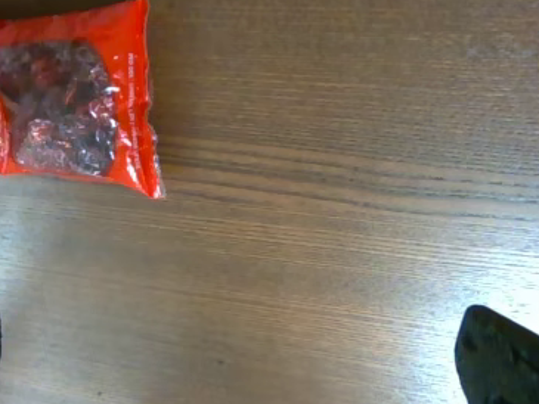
the packet near [31, 78] ahead of fingertips along the gripper's pointing direction: 7.4 in
L/R of the packet near [31, 78] w.r.t. gripper: left
